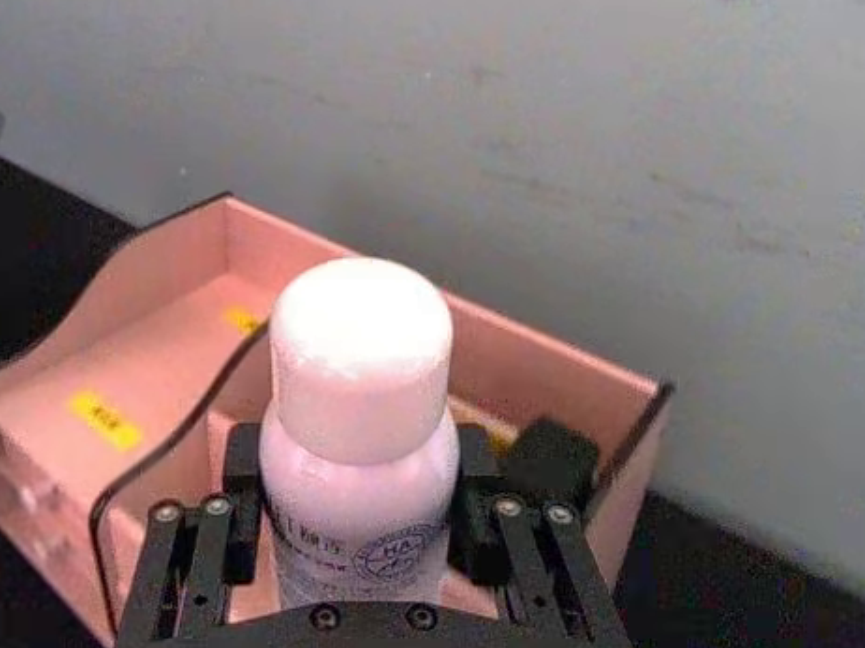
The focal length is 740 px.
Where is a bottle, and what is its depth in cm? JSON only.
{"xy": [358, 433], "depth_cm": 12.5}
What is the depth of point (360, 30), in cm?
46.1
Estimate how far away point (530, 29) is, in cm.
39.0
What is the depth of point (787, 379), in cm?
37.0
